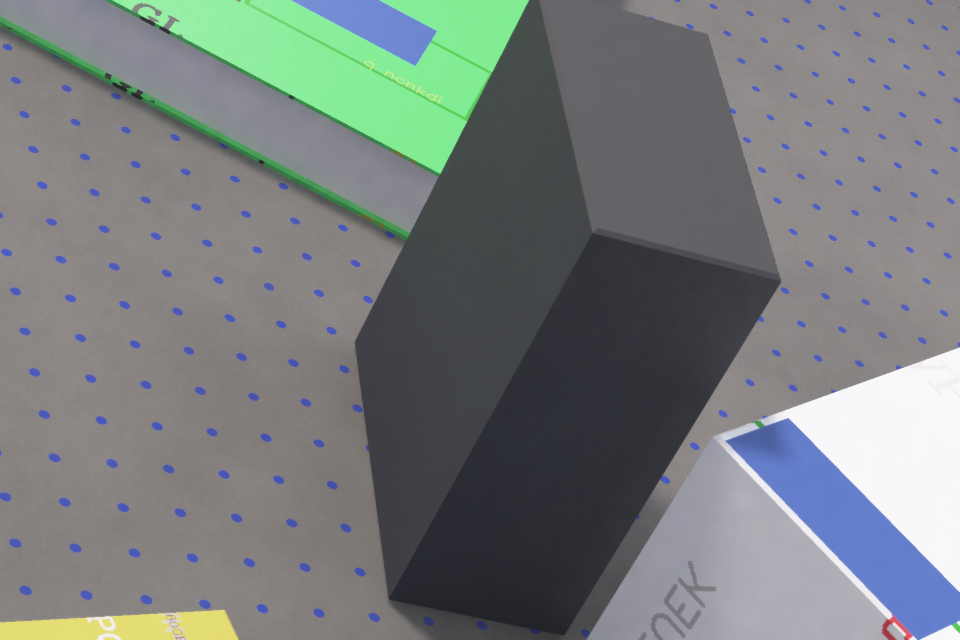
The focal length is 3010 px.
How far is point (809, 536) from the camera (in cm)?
54.6
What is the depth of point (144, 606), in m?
0.56
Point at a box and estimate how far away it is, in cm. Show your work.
Pixel: (558, 314)
Edge pixels: (418, 605), (708, 36)
Apparent span = sqrt((708 - 418)^2 + (605 - 36)^2) = 639 px
Actual span: about 12.7 cm
Distance from the camera = focal length * actual span / apparent span = 3010 * 12.7 / 639 = 59.8 cm
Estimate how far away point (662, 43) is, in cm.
59.3
